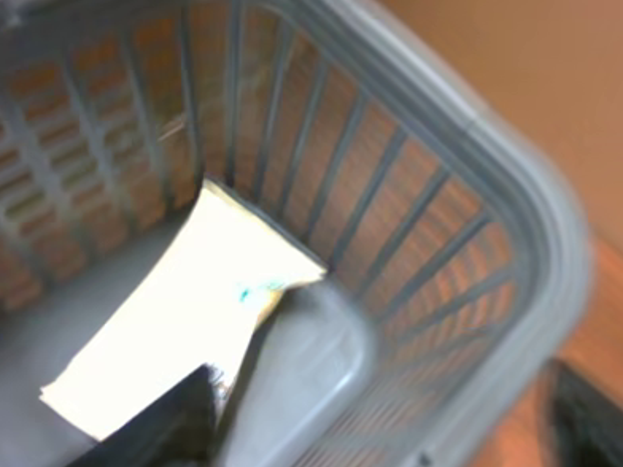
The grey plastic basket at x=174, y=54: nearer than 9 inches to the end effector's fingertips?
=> no
